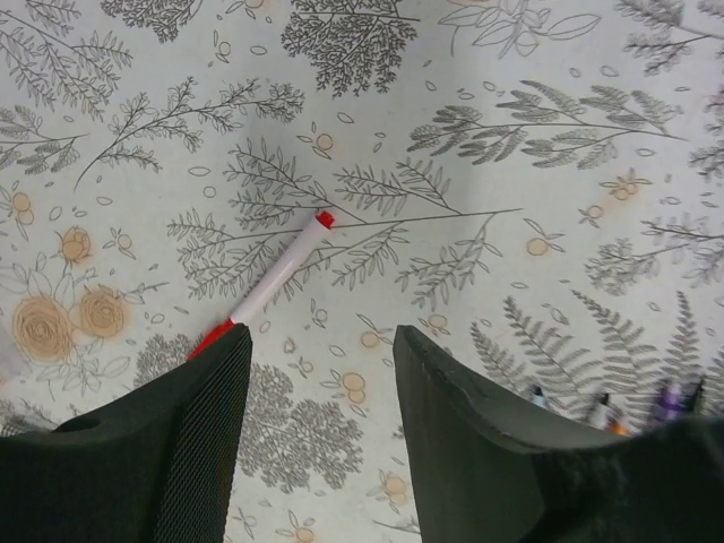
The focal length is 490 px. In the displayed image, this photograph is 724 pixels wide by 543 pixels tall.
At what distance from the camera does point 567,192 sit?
0.219 meters

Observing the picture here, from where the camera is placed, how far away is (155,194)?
241mm

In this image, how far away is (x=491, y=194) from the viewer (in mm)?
223

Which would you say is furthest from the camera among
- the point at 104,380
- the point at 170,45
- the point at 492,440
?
the point at 104,380

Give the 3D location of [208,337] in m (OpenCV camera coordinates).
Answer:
(-0.079, 0.034, 0.245)

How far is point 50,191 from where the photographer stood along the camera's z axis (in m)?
0.247

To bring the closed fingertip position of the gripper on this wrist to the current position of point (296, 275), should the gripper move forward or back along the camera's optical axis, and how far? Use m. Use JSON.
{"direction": "forward", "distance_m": 0.091}

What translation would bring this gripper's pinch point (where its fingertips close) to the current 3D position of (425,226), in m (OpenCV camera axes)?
(0.041, -0.041, 0.080)

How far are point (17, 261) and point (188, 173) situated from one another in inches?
4.55

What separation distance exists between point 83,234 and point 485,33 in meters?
0.220

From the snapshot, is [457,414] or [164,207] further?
[164,207]

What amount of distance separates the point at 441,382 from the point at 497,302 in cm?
14.0

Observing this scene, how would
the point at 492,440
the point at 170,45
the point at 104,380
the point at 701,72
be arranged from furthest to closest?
the point at 104,380, the point at 170,45, the point at 701,72, the point at 492,440

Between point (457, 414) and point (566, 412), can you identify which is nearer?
point (457, 414)

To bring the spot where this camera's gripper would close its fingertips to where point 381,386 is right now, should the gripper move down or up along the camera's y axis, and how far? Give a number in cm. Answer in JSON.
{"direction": "down", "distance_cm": 3.7}

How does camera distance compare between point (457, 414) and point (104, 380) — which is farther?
point (104, 380)

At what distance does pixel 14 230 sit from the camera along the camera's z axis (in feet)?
0.831

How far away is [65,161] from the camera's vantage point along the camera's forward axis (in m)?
0.243

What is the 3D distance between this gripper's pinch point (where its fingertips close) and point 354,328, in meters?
0.093

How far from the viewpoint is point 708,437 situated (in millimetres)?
35

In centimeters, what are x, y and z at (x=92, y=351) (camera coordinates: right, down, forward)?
(-15.0, 4.5, 26.1)

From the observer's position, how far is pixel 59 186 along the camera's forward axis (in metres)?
0.246

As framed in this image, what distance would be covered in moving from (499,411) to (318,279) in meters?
0.161

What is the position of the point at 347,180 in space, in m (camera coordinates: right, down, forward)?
(-0.007, -0.042, 0.229)

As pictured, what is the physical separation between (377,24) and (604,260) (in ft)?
0.473

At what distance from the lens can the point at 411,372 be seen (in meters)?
0.124
